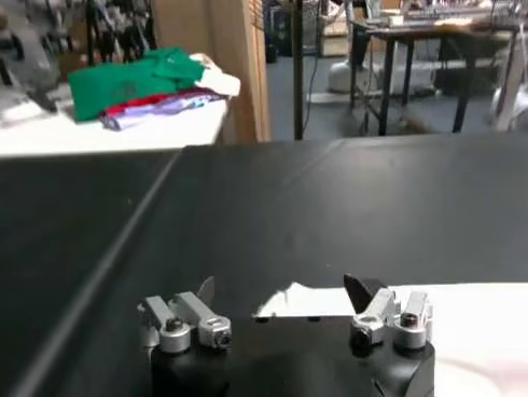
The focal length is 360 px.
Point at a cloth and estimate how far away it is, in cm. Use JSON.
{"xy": [107, 84], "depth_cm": 75.3}
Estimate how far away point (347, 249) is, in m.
0.327
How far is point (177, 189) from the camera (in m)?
0.446
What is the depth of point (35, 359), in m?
0.249
